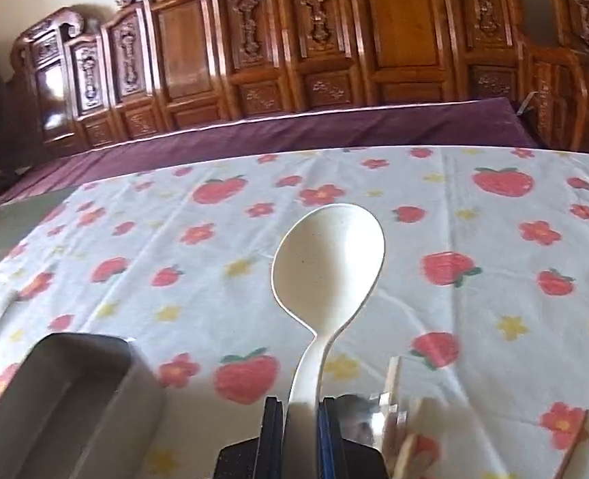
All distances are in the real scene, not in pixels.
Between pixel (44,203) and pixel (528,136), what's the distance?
It's about 106.2 cm.
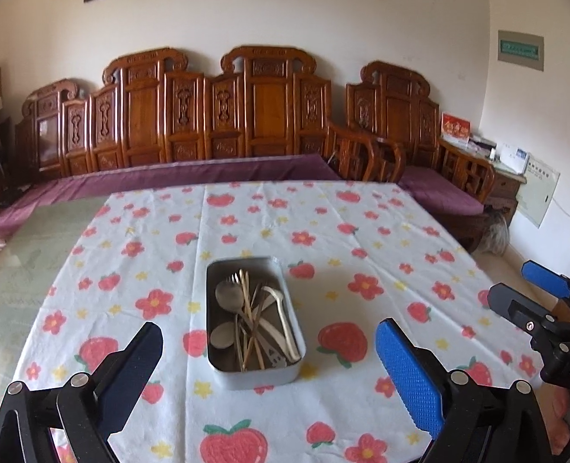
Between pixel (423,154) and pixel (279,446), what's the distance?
It's about 178.9 cm.
